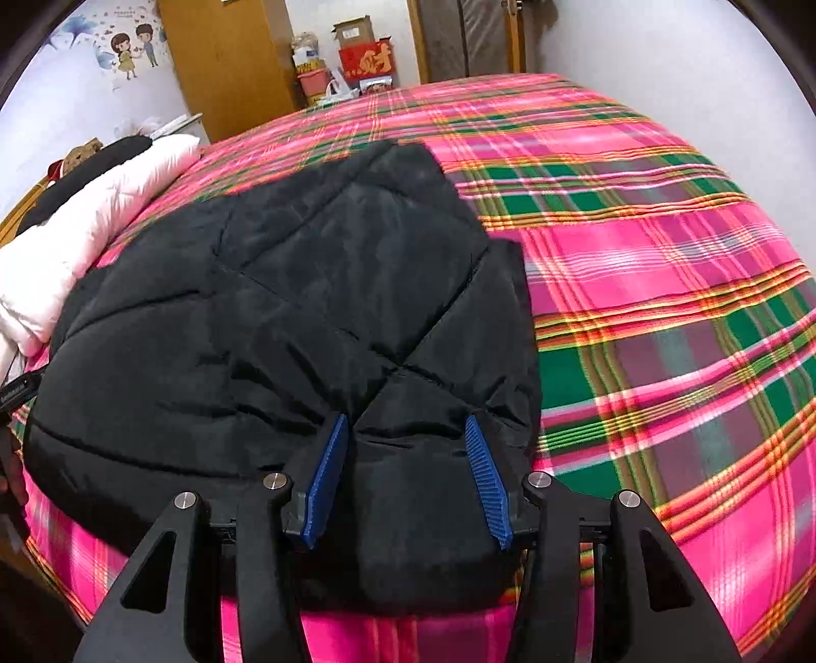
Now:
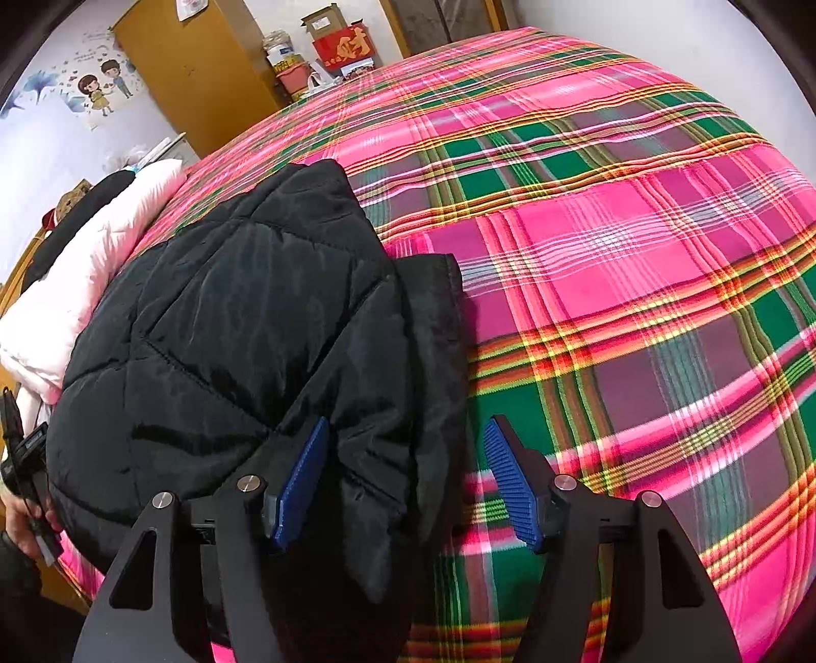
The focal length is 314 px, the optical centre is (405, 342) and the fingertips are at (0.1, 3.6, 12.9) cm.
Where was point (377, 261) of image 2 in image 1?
[484, 235]
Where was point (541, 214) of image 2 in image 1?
[569, 235]
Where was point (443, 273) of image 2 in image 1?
[515, 257]
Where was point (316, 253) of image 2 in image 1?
[440, 218]
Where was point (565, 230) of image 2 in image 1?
[588, 249]
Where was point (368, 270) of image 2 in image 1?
[481, 241]
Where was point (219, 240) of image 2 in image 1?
[327, 194]
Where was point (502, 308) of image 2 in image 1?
[546, 295]
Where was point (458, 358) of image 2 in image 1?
[530, 323]
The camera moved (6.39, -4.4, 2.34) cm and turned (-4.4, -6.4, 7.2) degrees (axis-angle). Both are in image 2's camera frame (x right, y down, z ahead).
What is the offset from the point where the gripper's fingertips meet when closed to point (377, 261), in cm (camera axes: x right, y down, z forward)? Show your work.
Match in image 1: (484, 235)
Lens distortion: small
Corrected for the turn = (484, 235) rotated by (4.4, 6.4, -7.2) degrees = (509, 191)
Disparity in x = 509 - 377 = 132 px
Pixels from centre = 509 - 405 = 104 px
Depth = (focal length * move right - pixels from centre * move ahead) / disparity = (314 * 6.39 - 104 * 2.34) / 132 = (2006.46 - 243.36) / 132 = 1763.1 / 132 = 13.4 cm
Right of the camera ~ -1.3 cm
Down from the camera ~ -3.6 cm
From the fingertips = (right, down, depth) - fingertips = (-1.3, -3.6, 13.4) - (0.1, 3.6, 12.9) = (-1.4, -7.2, 0.5) cm
Between the fingers? no
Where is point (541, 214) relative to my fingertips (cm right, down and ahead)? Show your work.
Match in image 1: (569, 235)
Lens distortion: too large to triangulate
Depth by eye ~ 19.3 cm
Right of the camera ~ 9.5 cm
Down from the camera ~ -9.0 cm
From the fingertips = (right, down, depth) - fingertips = (9.5, -9.0, 19.3) - (0.1, 3.6, 12.9) = (9.4, -12.6, 6.4) cm
Between the fingers? no
